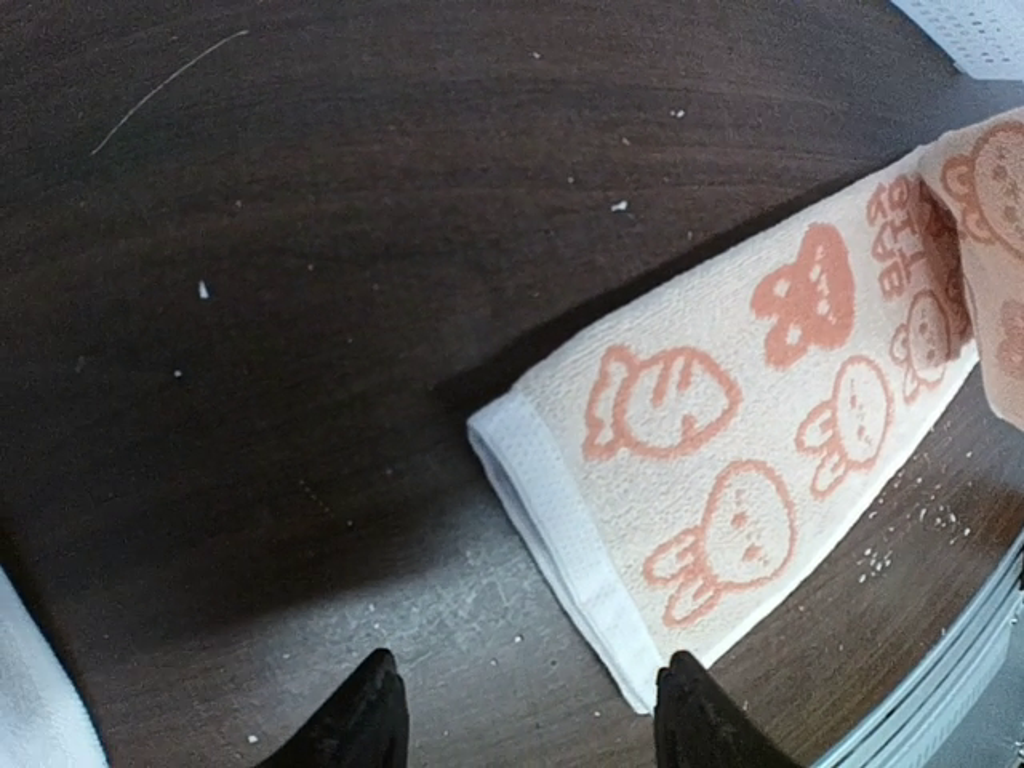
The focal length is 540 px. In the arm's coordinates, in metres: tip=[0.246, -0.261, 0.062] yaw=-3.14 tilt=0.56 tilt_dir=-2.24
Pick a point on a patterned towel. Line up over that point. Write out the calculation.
Patterned towel: pixel (684, 460)
Going straight down, the gripper lands at: (459, 589)
Gap right in the image: about 0.068 m
Gap up in the image: about 0.035 m
Image right, in the arm's axes = (cos(yaw), sin(yaw)) = (cos(-3.14), sin(-3.14)) = (-1.000, -0.002)
Image up, in the arm's axes = (-sin(yaw), cos(yaw)) = (0.002, -1.000)
Move = gap right * image right + gap up * image up = 0.068 * (-1.000, -0.002) + 0.035 * (0.002, -1.000) = (-0.068, -0.035) m
Goal = tip + move = (0.246, -0.261) + (-0.068, -0.035) = (0.178, -0.296) m
Distance to move = sqrt((-0.068)^2 + (-0.035)^2) = 0.076 m
Already lined up (within 0.02 m)? 0.076 >= 0.02, so no
